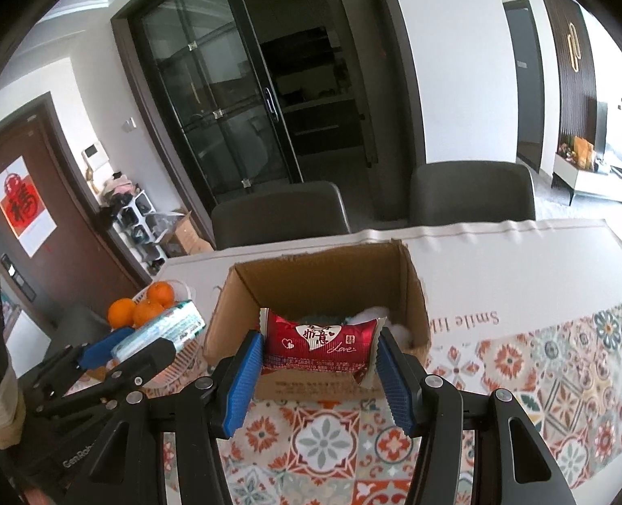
what is distance of the red tissue pack at [319, 340] to the camera
Give it in millimeters. Return JSON. Answer: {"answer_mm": 108}
what is distance of point [220, 150] to the camera
Give it in millimeters. Return JSON. Answer: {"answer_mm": 1427}
what is distance of point [361, 217] to the camera
Give it in millimeters. Return JSON. Answer: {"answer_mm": 1883}
what is distance of point [303, 344] to the camera
Give it in millimeters. Return JSON. Answer: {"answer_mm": 108}
what is distance of point [397, 313] to the camera
Give it in millimeters. Return JSON. Answer: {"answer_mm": 362}
